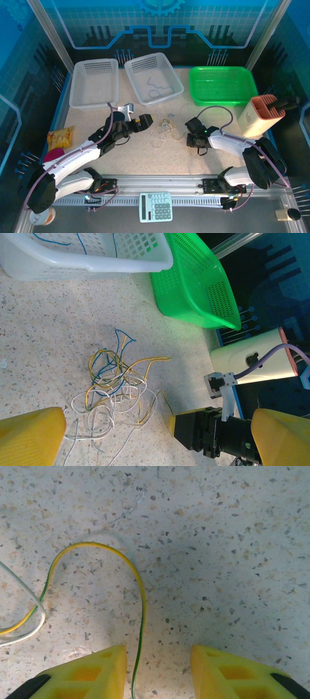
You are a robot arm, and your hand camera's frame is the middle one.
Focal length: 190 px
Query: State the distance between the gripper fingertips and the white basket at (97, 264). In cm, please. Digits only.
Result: 16.2
